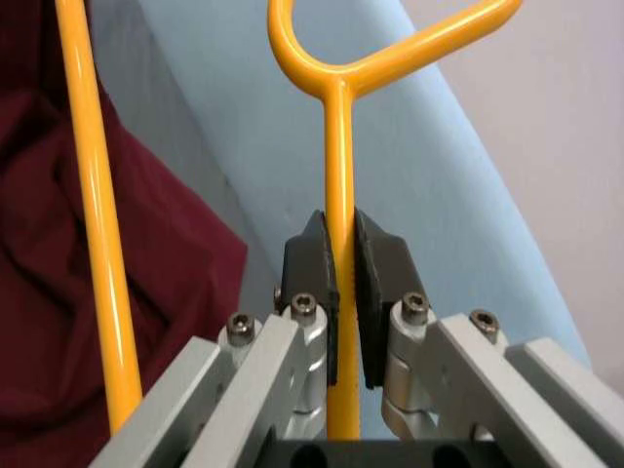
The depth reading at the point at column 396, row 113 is 49 centimeters.
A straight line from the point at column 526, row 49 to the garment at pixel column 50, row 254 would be 67 centimeters long.
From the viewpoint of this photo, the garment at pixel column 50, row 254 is 29 centimeters away.
